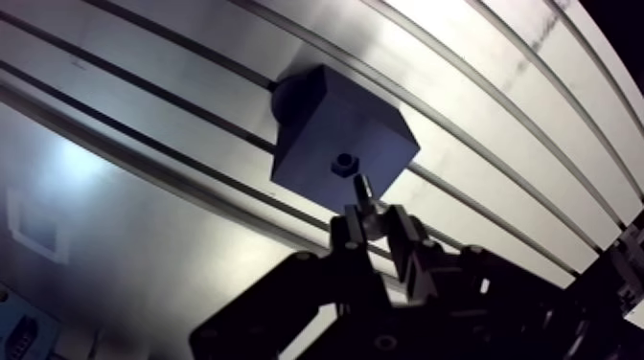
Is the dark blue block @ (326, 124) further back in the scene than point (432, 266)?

Yes

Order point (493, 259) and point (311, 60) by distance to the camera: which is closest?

In the depth comparison of point (493, 259) and point (311, 60), the closer one is point (493, 259).

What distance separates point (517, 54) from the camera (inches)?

The estimated depth of point (517, 54) from the camera is 10.4 in.

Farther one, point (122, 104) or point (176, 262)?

Comparing point (176, 262) and point (122, 104), the more distant object is point (176, 262).

